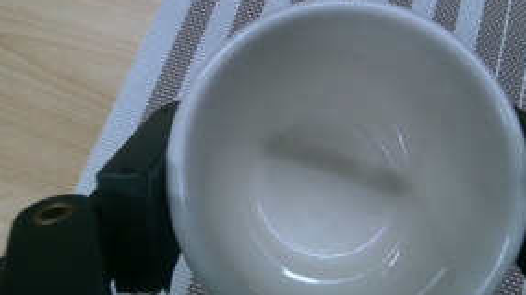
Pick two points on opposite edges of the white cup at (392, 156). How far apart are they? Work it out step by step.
Real size ≈ 6.4 cm
Edge pixels: (168, 156), (525, 156)
Size in pixels = 525 − 168 = 357 px
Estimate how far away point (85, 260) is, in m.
0.054
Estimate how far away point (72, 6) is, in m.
0.194
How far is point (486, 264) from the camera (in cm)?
7.0
